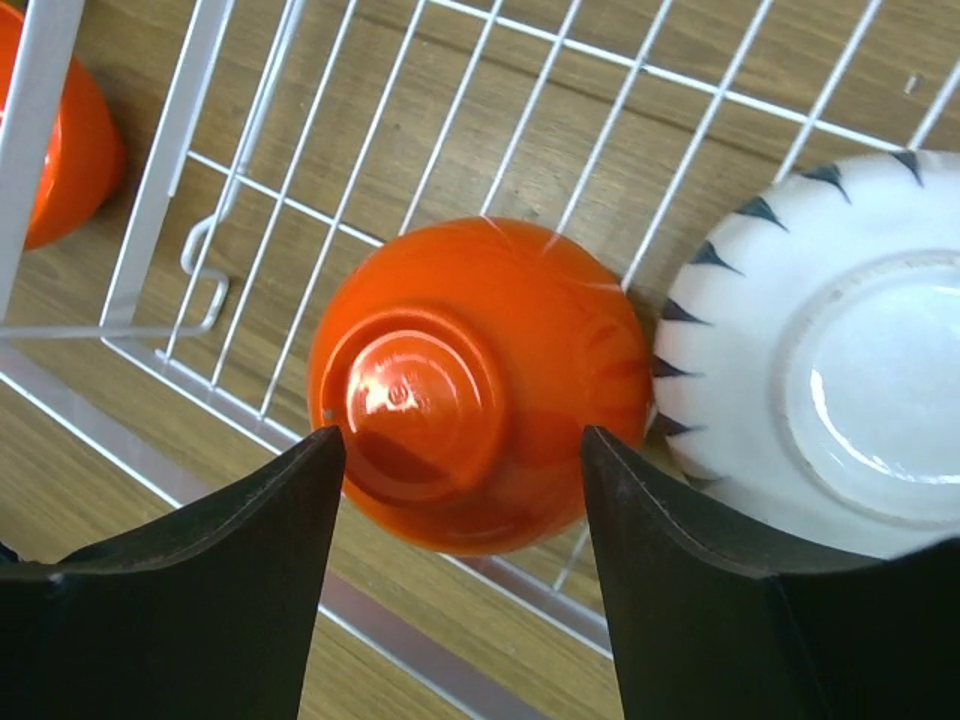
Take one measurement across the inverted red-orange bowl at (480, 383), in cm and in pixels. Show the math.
True size ≈ 10.2 cm
Edge pixels: (367, 516), (584, 250)
Size in the image = sqrt((584 - 367)^2 + (516 - 250)^2) = 343 px
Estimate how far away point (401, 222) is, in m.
0.259
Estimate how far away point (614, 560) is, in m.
0.114
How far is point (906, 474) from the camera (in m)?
0.118
